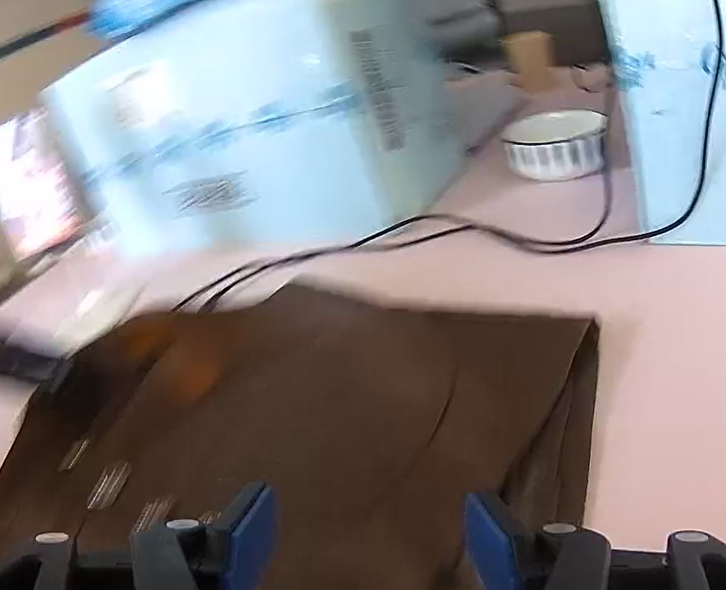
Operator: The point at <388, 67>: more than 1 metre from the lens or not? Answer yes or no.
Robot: no
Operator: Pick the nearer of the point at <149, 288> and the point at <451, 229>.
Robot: the point at <451, 229>
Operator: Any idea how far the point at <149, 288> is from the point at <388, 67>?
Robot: ~0.36 metres
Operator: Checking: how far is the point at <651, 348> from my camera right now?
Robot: ~0.32 metres
